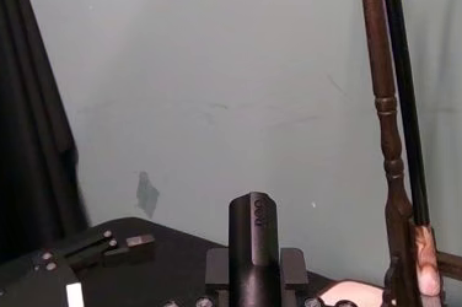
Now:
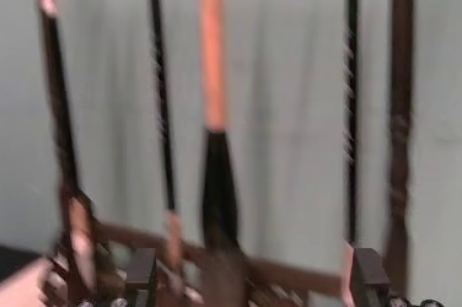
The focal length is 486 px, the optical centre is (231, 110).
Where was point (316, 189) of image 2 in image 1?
out of view
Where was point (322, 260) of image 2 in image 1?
out of view
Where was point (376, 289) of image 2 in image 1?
on the gripper
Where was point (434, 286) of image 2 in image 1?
out of view
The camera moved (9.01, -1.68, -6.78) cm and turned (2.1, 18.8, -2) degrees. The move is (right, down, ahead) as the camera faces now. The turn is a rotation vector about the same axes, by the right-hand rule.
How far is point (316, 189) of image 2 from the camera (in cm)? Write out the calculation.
Same point in image 1: out of view, so can't triangulate
Depth by eye: about 41.1 cm
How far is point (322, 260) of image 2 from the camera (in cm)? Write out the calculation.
Same point in image 1: out of view, so can't triangulate
Depth by eye: about 41.9 cm
